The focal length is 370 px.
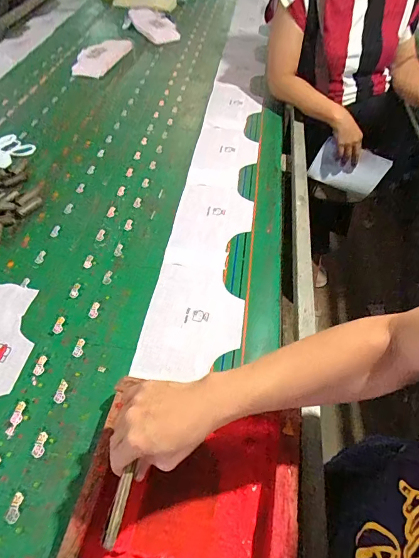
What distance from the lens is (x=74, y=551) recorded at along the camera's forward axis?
15.97 inches

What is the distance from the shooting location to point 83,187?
874 mm

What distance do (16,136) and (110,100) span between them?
313 millimetres

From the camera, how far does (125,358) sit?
1.967ft

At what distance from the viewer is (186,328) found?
2.070 feet

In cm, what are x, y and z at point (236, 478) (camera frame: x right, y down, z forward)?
(3.6, 26.7, 48.8)

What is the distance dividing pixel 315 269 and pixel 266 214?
0.96m

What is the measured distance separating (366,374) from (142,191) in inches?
25.56

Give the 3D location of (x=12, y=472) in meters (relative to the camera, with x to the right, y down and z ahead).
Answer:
(-0.265, 0.260, 0.492)

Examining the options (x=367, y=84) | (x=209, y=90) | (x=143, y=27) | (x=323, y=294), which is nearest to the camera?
(x=367, y=84)

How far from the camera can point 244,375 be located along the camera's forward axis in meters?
0.41

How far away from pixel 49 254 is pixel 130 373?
32.3cm

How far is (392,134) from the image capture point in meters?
1.24

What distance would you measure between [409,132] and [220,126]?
677mm

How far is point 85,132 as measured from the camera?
103.0 centimetres

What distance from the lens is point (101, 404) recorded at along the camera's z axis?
0.55 meters

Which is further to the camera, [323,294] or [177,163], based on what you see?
[323,294]

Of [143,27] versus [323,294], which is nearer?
[143,27]

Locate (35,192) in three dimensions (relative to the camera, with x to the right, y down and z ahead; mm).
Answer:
(-402, -199, 845)

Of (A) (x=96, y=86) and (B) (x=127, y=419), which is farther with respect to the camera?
(A) (x=96, y=86)

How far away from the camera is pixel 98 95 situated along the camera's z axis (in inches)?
45.81

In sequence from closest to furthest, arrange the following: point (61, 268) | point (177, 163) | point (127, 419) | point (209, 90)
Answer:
point (127, 419)
point (61, 268)
point (177, 163)
point (209, 90)

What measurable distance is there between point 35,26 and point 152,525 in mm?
1823
